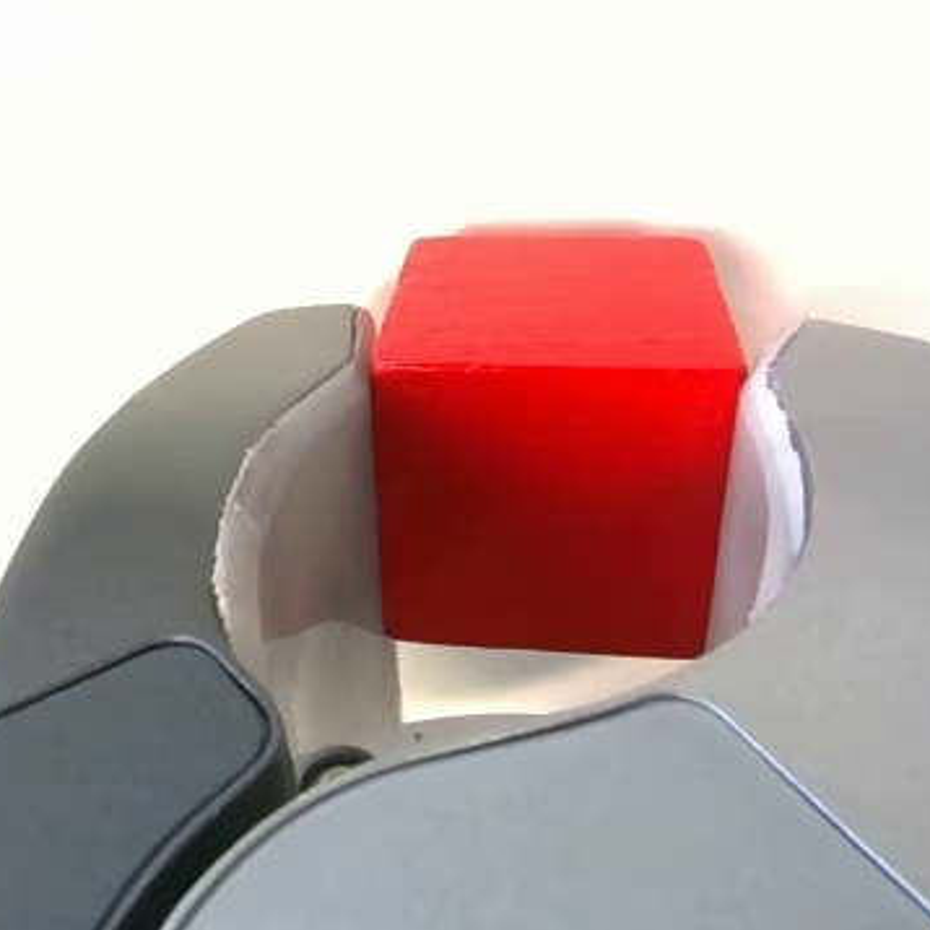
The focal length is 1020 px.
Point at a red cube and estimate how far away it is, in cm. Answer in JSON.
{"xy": [557, 372], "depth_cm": 10.5}
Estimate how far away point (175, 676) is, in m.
0.071
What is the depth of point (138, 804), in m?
0.064
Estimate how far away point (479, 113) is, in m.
0.143
